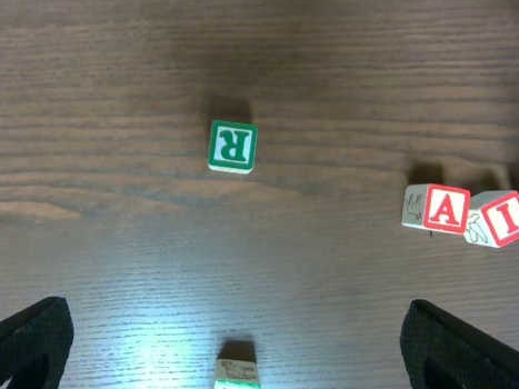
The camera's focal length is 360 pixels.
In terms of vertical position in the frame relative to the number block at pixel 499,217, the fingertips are further down.
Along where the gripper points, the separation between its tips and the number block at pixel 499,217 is 13.7 cm.
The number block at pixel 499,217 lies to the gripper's right.
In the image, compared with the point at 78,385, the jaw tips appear higher.
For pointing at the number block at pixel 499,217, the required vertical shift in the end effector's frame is down.
